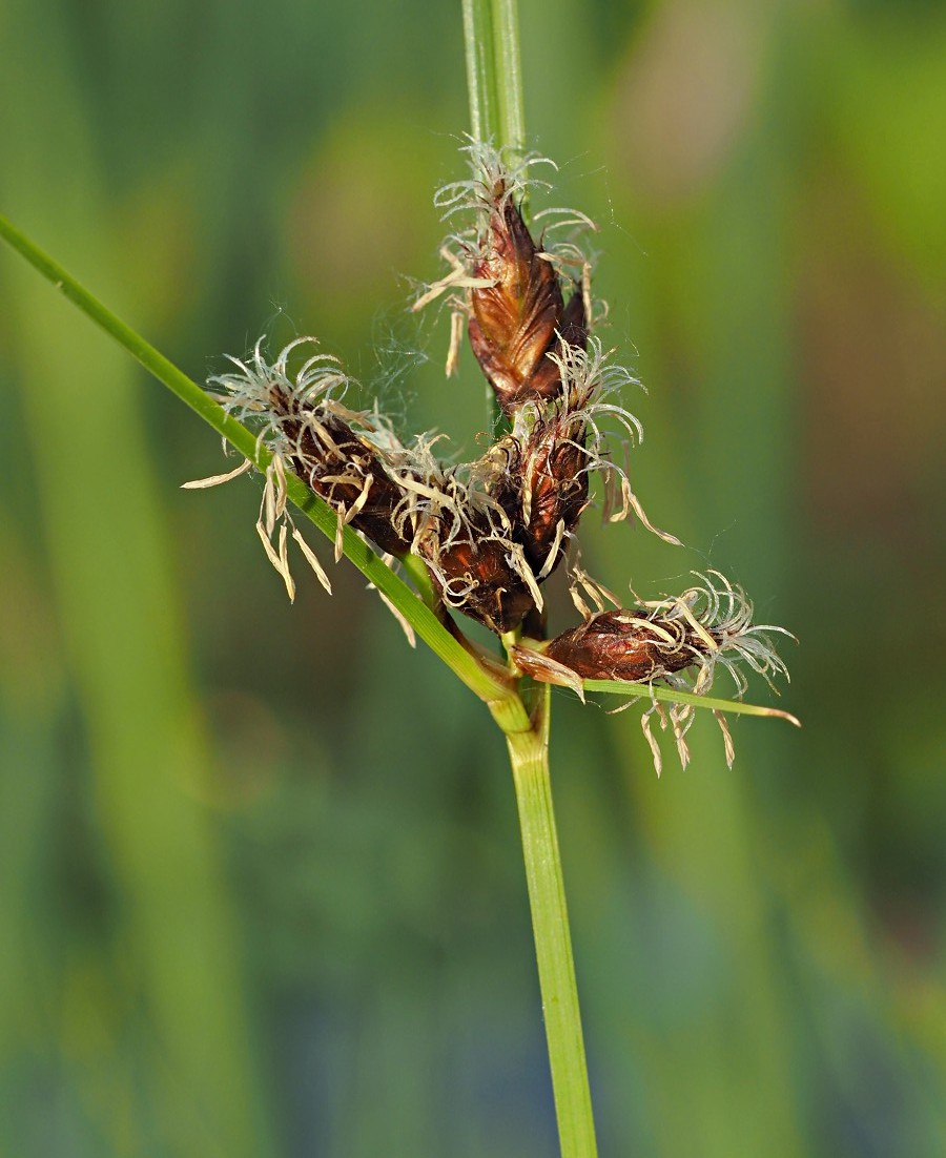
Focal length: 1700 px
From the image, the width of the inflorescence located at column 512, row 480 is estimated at 3.9 centimeters.
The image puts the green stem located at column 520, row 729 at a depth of 11.9 centimeters.
